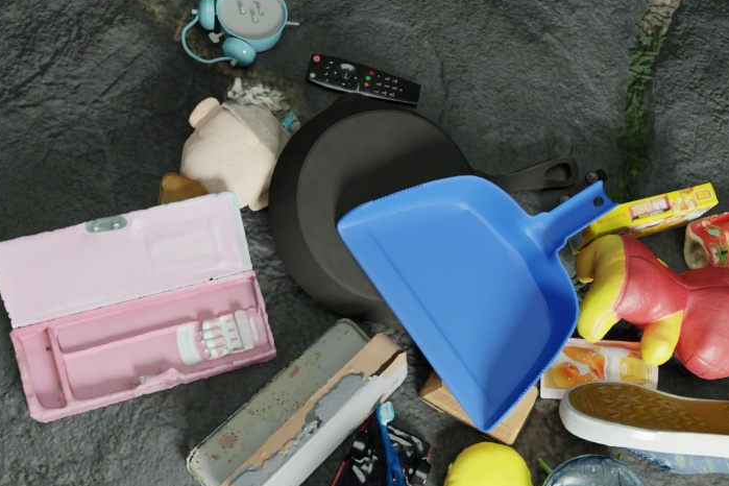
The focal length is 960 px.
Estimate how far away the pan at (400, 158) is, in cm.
99.4
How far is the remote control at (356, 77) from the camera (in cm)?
105.6
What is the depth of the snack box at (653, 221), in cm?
104.7
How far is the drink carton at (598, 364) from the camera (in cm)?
101.3
